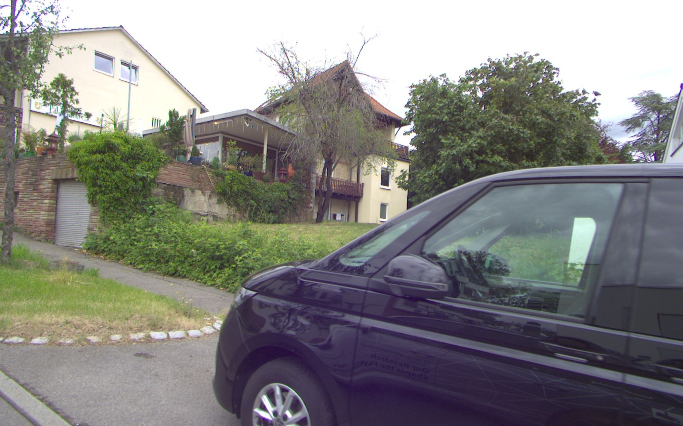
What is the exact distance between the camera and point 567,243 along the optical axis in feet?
5.22

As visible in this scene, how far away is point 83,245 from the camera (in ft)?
31.7

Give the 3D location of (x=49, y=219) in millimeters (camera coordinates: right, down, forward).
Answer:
(-9160, 211, 12371)

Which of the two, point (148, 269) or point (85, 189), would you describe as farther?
point (85, 189)

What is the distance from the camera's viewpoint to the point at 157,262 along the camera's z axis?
8.99m

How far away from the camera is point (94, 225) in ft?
35.6

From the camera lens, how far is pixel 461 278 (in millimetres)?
1824

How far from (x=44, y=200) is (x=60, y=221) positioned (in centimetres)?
88

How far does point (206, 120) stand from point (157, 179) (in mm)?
5096

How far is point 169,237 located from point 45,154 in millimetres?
7354

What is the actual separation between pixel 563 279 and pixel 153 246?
319 inches

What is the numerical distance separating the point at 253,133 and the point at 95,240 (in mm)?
8812

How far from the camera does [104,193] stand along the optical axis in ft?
34.3

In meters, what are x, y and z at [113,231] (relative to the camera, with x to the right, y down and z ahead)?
(-6.03, 0.47, 10.39)

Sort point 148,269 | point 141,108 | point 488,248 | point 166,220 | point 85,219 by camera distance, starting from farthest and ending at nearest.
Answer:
1. point 141,108
2. point 85,219
3. point 166,220
4. point 148,269
5. point 488,248

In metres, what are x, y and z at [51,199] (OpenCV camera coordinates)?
(-9.14, -0.40, 12.47)

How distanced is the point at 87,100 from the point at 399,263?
2707 centimetres

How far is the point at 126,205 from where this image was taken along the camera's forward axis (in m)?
10.9

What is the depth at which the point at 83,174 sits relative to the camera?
11.2 metres

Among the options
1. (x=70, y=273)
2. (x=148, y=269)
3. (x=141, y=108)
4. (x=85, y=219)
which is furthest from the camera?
(x=141, y=108)

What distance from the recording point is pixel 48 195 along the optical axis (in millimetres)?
12444

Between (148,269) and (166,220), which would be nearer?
(148,269)

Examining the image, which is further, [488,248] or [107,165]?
[107,165]
